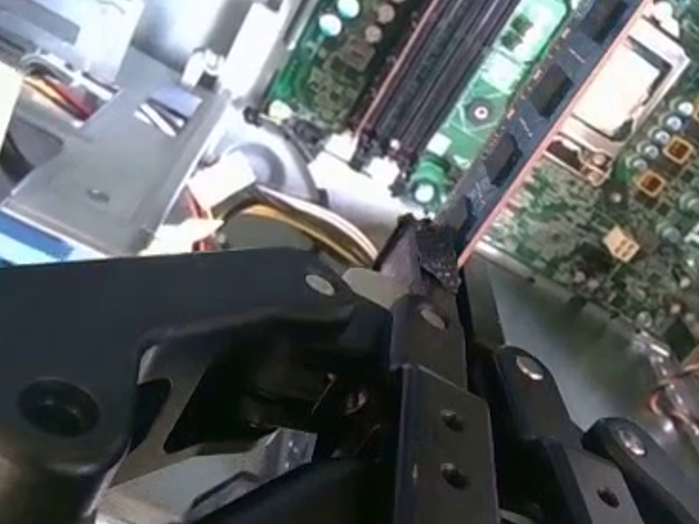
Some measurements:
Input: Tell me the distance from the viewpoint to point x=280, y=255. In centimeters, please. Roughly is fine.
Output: roughly 11 centimeters
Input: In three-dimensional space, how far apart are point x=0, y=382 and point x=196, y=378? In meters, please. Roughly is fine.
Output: roughly 0.03 meters
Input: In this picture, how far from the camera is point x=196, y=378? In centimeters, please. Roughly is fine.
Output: roughly 10 centimeters
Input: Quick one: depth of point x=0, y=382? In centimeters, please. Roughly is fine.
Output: roughly 7 centimeters
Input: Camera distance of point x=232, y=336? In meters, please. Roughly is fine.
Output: roughly 0.10 meters
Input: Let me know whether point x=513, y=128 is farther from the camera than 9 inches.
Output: nope
